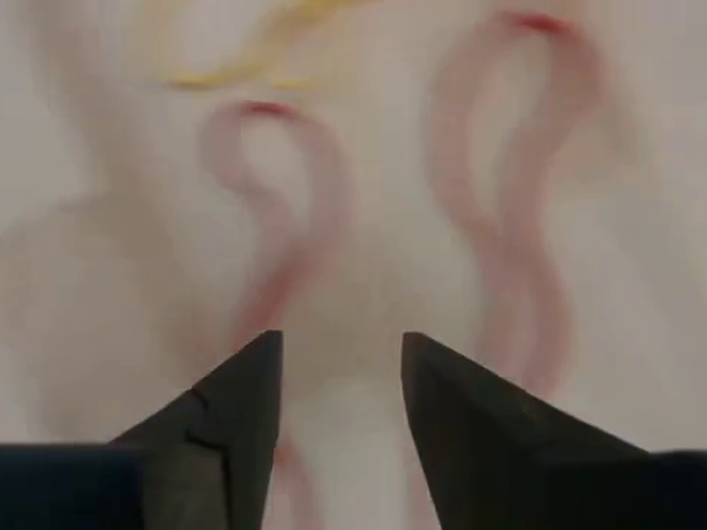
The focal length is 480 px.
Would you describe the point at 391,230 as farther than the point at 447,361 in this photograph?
Yes

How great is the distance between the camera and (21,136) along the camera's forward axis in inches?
5.07

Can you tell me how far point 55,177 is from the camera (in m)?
0.129

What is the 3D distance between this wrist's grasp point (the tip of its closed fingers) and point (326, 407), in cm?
3.1

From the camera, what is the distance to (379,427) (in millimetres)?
133

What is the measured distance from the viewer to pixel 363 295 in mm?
133

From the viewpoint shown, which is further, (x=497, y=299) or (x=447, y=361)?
(x=497, y=299)

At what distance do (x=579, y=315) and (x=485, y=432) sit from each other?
0.254ft

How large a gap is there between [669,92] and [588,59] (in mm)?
23

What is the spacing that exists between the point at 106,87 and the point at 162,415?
107mm

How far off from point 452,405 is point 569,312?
0.070m

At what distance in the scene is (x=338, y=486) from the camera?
133 millimetres

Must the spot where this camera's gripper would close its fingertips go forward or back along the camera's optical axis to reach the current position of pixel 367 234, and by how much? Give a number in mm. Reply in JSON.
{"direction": "forward", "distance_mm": 23}

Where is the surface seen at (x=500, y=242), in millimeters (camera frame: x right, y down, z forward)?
(39, -6, 134)

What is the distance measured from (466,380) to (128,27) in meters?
0.129

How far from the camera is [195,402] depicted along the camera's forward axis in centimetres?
6.8

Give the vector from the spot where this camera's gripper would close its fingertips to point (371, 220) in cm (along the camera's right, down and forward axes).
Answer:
(0.6, -3.1, 2.3)

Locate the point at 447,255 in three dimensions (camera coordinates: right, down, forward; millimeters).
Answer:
(25, -3, 133)

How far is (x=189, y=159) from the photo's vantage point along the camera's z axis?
131mm

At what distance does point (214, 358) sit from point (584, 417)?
0.336 feet

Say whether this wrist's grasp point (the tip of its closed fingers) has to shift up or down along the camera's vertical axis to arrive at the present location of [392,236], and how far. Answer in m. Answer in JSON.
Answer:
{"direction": "up", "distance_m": 0.027}

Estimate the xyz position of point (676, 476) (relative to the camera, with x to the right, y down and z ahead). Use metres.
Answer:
(0.026, 0.017, 0.041)

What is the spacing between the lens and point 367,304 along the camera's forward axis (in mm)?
133

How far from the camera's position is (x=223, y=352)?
131 mm
